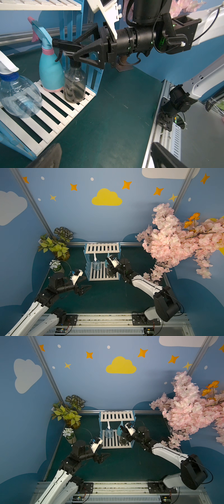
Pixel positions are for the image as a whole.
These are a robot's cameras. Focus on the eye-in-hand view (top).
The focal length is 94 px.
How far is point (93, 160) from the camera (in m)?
0.27
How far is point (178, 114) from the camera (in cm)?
48.9
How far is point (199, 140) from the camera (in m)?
0.42
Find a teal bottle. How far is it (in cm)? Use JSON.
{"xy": [50, 76], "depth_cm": 30.5}
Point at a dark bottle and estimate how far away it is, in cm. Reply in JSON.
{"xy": [74, 87], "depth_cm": 30.2}
